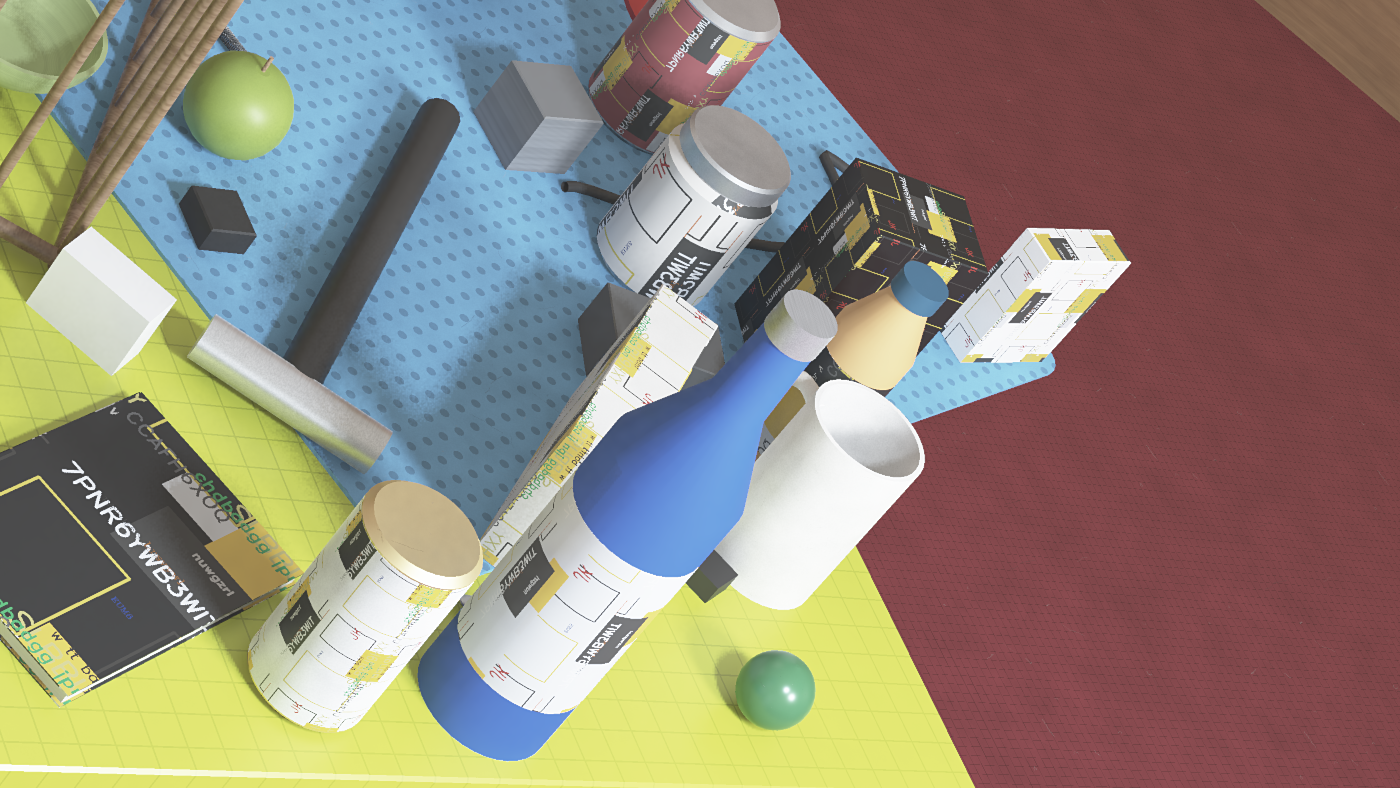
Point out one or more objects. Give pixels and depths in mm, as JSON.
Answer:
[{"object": "block", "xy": [538, 117], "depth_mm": 2368}, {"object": "mug", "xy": [819, 490], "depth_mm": 2201}]

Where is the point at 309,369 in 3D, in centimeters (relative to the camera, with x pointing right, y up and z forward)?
(-20.3, 1.3, 212.0)

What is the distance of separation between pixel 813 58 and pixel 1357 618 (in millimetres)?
770

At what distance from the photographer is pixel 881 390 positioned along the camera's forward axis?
2.28m

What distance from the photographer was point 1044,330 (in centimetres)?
254.8

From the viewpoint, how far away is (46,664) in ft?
6.22

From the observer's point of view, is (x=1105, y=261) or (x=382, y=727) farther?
(x=1105, y=261)

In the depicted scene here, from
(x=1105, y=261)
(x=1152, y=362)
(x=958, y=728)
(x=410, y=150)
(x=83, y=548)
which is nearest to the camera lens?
(x=83, y=548)

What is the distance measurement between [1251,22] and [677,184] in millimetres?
2460

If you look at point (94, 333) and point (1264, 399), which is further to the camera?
point (1264, 399)

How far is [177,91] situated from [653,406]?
0.29 m

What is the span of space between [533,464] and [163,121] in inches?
11.24

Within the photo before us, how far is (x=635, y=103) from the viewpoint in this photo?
246.3cm

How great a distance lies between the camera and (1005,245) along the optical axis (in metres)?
4.04

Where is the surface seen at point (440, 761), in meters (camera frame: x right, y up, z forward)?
(-0.128, -0.182, 2.018)

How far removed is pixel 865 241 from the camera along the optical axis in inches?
91.57

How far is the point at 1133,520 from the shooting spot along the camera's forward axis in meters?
3.83

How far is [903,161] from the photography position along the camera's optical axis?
4.04 m
